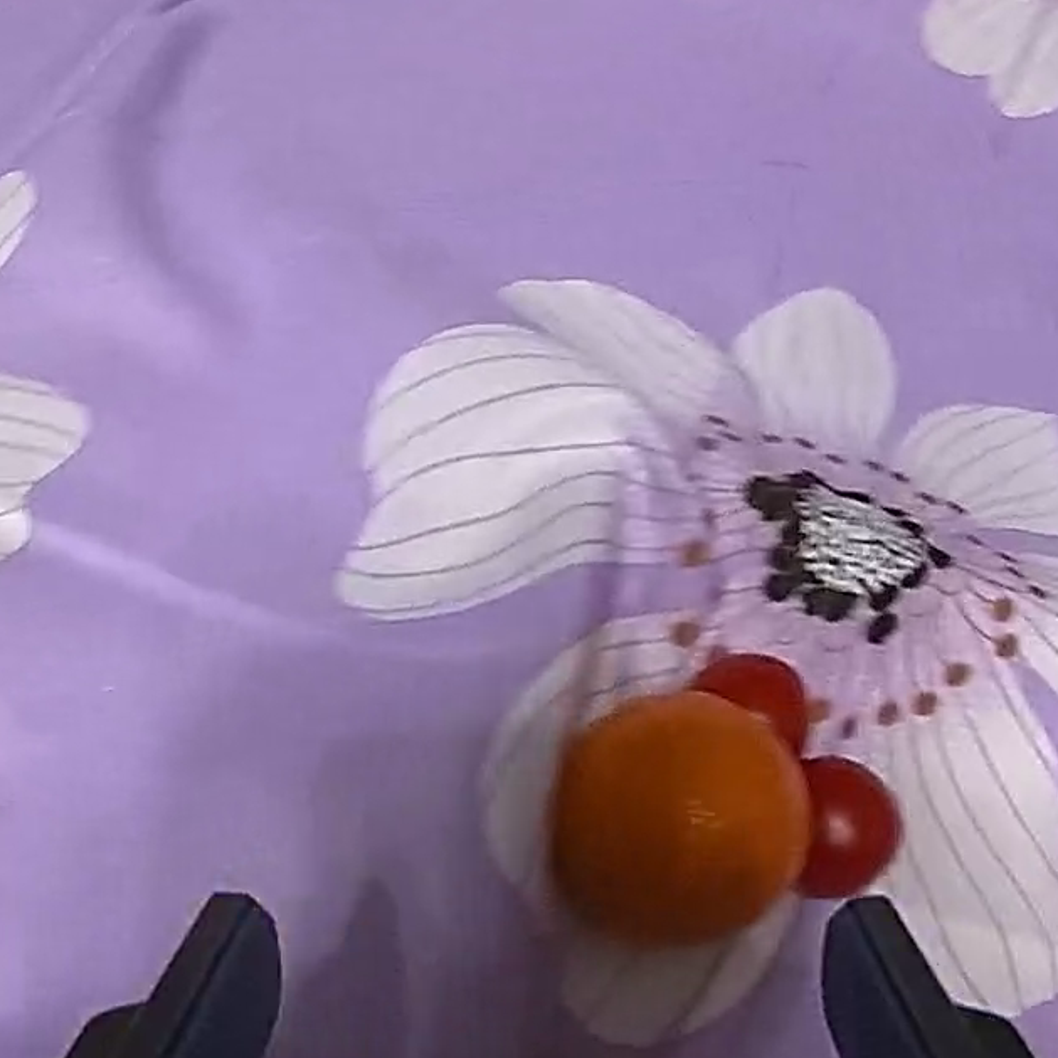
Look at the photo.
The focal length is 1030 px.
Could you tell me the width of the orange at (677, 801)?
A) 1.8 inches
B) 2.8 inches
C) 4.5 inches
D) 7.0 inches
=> A)
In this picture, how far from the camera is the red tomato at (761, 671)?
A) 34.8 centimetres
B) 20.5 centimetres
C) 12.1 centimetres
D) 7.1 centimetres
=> B)
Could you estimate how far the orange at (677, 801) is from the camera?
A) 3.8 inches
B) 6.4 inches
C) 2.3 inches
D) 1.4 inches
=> B)
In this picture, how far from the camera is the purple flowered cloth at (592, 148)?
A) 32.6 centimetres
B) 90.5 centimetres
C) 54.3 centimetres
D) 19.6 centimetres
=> A)
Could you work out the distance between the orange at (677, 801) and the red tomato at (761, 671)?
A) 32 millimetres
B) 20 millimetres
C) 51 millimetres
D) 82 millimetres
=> C)
